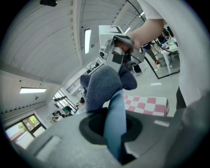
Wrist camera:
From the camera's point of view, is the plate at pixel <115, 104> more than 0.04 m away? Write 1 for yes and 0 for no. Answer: 1
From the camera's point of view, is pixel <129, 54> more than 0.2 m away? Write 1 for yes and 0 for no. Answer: 0
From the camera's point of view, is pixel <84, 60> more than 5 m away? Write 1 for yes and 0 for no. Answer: 0
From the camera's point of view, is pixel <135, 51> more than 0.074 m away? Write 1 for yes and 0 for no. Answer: 1
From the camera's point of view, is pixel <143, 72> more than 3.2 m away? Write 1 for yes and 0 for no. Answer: 0
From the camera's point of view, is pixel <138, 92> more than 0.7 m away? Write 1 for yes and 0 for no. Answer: 1
